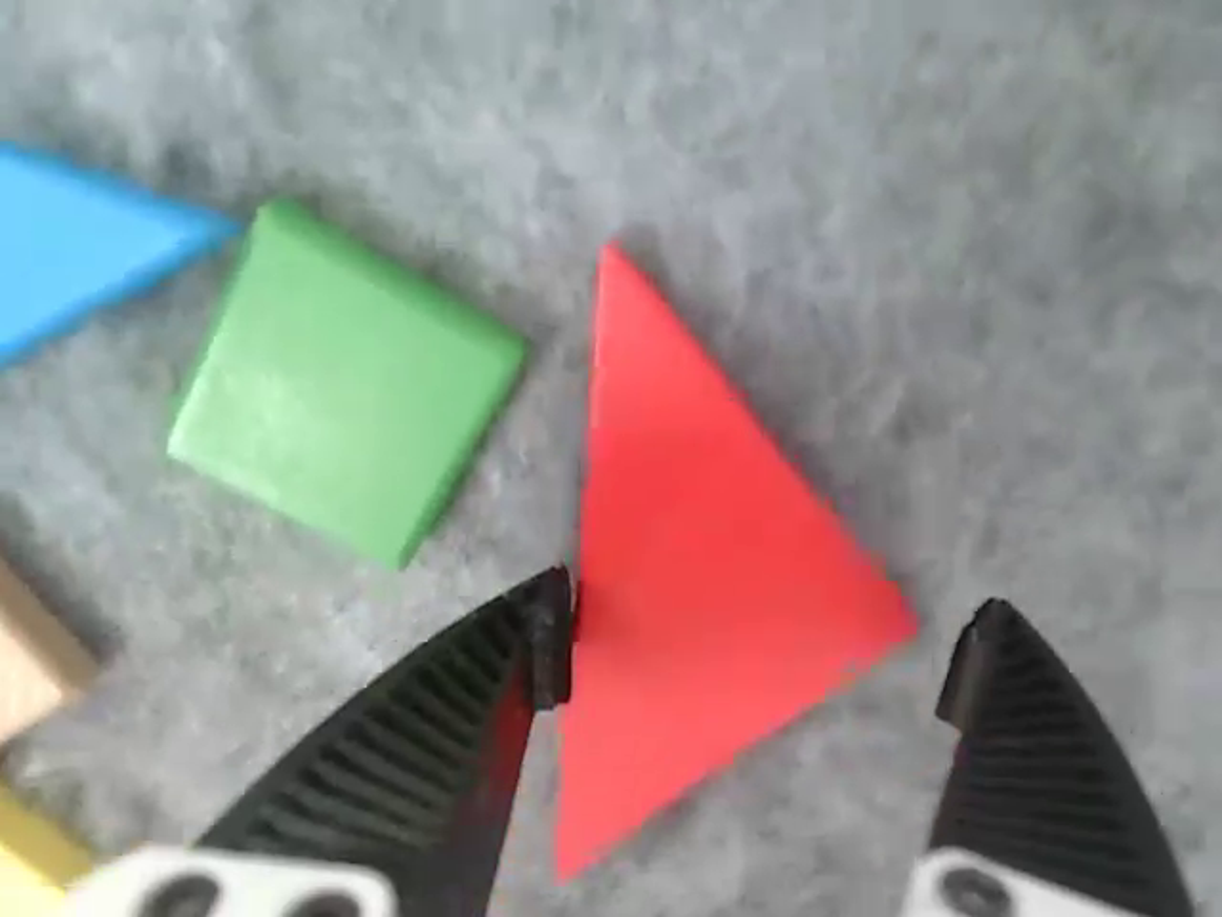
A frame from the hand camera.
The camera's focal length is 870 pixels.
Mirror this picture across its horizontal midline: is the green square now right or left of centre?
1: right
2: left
2
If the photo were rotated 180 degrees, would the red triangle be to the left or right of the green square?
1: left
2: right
1
